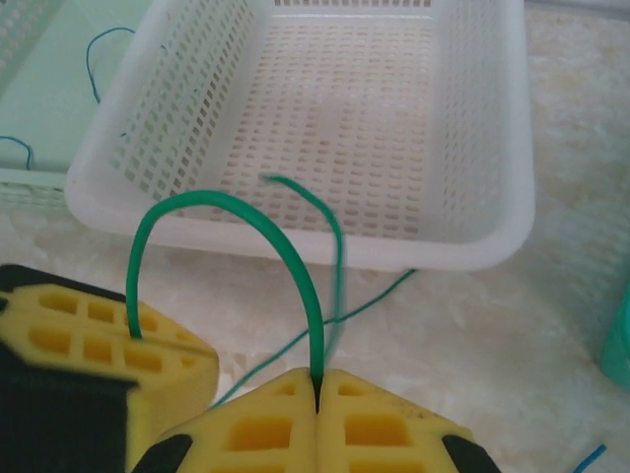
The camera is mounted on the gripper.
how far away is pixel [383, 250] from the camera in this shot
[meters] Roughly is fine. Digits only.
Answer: 0.19
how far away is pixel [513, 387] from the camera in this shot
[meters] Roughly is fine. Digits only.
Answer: 0.26
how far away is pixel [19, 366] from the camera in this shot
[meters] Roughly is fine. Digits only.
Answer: 0.09
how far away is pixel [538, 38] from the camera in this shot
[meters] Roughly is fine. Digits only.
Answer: 0.39
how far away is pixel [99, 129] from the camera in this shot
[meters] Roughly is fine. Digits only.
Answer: 0.25
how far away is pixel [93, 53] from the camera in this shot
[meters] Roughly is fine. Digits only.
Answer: 0.45
